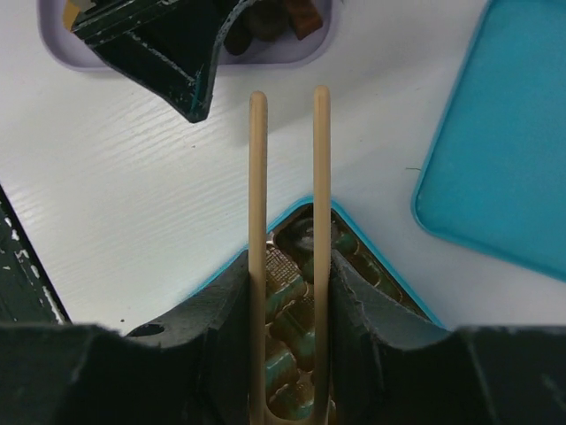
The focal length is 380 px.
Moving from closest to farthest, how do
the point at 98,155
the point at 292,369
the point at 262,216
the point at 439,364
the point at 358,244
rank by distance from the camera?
the point at 439,364 < the point at 262,216 < the point at 358,244 < the point at 292,369 < the point at 98,155

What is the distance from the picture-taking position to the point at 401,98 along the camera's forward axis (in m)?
0.278

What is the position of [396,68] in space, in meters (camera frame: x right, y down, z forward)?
(0.083, -0.105, 0.276)

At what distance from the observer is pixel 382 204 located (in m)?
0.287

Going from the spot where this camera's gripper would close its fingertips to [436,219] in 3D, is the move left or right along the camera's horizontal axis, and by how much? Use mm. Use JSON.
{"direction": "right", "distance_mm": 111}

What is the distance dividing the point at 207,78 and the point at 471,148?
0.629ft

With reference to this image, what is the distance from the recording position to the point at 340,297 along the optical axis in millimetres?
98

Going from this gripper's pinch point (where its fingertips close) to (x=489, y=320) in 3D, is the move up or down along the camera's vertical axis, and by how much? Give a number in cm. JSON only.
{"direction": "down", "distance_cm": 6.6}

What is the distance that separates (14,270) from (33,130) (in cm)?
11.7

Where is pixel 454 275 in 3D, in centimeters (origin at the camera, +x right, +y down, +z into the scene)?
(13.0, 4.8, 28.6)

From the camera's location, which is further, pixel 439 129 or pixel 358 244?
pixel 439 129

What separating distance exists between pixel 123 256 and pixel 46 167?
0.095 meters

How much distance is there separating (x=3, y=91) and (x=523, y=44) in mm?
397

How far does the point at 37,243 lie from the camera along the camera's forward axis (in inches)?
12.61

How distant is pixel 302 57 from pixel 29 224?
0.258 metres

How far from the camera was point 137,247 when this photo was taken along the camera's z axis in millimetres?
311

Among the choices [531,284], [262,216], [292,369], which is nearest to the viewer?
[262,216]

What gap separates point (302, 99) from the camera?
28.5 cm

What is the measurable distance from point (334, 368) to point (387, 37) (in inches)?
9.67

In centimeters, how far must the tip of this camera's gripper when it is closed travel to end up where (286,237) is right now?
9.1

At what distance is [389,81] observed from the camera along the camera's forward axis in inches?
10.93

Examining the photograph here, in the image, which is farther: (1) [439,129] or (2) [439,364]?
(1) [439,129]

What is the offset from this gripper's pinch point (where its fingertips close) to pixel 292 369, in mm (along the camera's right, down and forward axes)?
(4, 88, 107)

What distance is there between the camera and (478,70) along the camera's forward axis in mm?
268

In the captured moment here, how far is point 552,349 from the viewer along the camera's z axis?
32 millimetres

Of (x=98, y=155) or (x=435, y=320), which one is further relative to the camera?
(x=98, y=155)

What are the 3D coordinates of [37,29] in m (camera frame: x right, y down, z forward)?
(-0.191, -0.143, 0.302)
